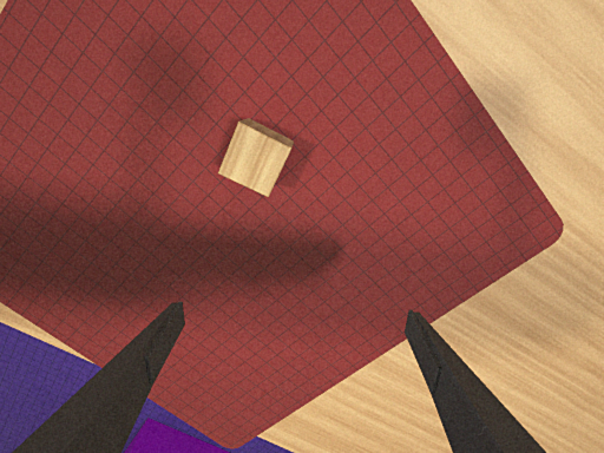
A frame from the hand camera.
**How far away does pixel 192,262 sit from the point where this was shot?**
About 0.236 m

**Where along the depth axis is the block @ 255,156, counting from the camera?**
About 0.173 m

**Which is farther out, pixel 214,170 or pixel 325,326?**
Pixel 325,326

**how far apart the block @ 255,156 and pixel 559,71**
About 0.188 m

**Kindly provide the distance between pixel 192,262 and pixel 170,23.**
About 0.156 m

